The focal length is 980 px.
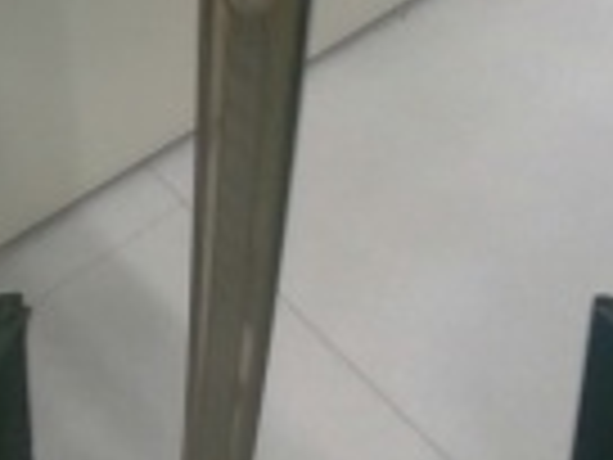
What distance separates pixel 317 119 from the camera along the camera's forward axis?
0.327 metres

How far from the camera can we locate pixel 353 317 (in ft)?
0.898

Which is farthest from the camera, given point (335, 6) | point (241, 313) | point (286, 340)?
point (335, 6)

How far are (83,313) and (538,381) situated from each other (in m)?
0.131

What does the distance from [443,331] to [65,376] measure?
0.351 feet

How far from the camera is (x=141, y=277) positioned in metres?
0.295

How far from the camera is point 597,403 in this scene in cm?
9.9

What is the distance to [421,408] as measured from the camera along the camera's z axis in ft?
0.828

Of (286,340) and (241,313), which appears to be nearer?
(241,313)

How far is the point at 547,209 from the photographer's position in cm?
28.9

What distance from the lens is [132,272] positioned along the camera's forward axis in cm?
29.6

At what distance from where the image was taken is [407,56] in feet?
1.115

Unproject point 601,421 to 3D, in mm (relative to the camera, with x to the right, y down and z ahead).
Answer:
(29, 19, 97)

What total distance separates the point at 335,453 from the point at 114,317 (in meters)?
0.081

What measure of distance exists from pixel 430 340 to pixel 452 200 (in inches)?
1.97

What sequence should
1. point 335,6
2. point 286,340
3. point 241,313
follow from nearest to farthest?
point 241,313 → point 286,340 → point 335,6

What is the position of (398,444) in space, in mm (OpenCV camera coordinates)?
(23, 54, 246)

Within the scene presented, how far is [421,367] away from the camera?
0.260 metres

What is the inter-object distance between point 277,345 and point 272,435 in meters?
0.028

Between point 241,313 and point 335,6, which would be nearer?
point 241,313

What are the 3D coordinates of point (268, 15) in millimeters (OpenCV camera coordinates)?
(-6, -32, 150)
